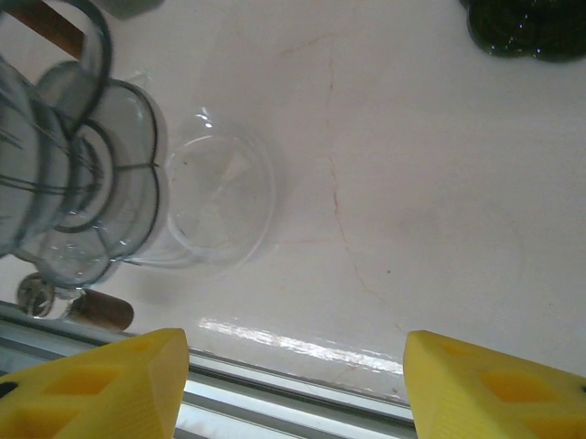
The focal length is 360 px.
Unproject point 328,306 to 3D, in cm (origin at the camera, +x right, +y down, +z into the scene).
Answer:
(2.4, 5.6, 23.2)

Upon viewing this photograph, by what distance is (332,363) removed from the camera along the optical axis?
0.230 m

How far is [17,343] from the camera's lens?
12.59 inches

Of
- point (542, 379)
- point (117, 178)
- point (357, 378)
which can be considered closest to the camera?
point (542, 379)

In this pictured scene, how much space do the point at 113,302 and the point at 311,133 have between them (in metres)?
0.168

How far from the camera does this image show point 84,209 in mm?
132

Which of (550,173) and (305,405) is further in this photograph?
(305,405)

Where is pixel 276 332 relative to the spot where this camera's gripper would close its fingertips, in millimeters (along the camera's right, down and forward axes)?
(-12, 43, 149)

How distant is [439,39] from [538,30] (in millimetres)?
50

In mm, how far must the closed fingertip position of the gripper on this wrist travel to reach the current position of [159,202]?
80

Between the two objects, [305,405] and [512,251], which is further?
[305,405]

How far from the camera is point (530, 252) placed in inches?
7.77

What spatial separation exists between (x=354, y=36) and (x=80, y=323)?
239mm

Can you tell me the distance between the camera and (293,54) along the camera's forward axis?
244 mm

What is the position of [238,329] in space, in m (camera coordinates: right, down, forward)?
(-0.037, 0.077, 0.252)

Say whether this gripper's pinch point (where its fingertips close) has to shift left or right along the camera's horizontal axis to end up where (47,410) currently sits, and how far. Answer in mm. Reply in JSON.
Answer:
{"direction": "left", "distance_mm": 41}

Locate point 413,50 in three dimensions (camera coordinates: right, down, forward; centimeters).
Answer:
(7.5, -10.4, 22.0)

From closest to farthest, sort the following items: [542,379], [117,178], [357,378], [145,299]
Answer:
[542,379]
[117,178]
[357,378]
[145,299]

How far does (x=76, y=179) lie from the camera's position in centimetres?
12.1

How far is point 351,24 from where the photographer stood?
0.762ft

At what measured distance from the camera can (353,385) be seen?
22.6cm

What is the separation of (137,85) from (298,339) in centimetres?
23.0

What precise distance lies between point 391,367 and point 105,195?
0.607ft

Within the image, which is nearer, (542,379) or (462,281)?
(542,379)

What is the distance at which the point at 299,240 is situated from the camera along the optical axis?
0.239 m

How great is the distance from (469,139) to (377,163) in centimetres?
5.4

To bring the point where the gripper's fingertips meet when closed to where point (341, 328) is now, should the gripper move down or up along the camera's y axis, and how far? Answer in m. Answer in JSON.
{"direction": "down", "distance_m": 0.036}
